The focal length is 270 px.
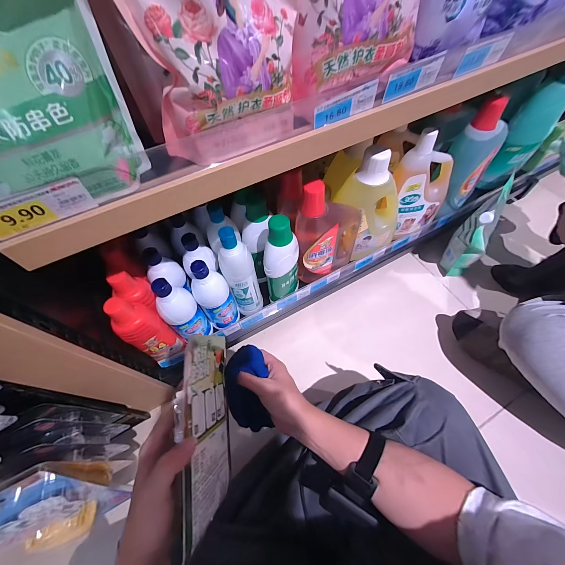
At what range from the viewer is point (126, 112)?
10.55 inches

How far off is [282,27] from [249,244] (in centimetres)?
35.4

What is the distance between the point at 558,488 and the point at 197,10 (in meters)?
0.960

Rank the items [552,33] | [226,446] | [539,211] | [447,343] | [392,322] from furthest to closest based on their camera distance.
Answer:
1. [539,211]
2. [392,322]
3. [447,343]
4. [552,33]
5. [226,446]

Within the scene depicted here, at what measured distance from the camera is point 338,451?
1.136 ft

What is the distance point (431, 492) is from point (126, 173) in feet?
1.603

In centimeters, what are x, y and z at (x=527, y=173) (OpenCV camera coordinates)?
(79.0, -35.1, 86.6)

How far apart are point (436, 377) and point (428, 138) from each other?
54.2cm

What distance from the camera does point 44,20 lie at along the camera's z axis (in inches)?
7.95

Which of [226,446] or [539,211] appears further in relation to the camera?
[539,211]

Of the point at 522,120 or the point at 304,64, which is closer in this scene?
the point at 304,64

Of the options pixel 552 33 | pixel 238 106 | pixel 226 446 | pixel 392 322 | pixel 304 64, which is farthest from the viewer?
pixel 392 322

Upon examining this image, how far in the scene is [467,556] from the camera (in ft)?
0.907

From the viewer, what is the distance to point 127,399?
0.562m

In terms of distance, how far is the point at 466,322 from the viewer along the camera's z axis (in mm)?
624

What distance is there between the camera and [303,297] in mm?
663

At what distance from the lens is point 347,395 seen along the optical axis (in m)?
0.472

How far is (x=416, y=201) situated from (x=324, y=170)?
9.21 inches

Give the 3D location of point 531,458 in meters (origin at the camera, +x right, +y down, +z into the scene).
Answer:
(0.528, 0.372, 0.574)

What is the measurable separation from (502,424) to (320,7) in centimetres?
80.3

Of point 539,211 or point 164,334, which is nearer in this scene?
point 164,334

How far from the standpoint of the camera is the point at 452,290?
0.753 m

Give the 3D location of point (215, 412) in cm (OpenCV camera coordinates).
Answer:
(-8.7, 16.8, 34.6)
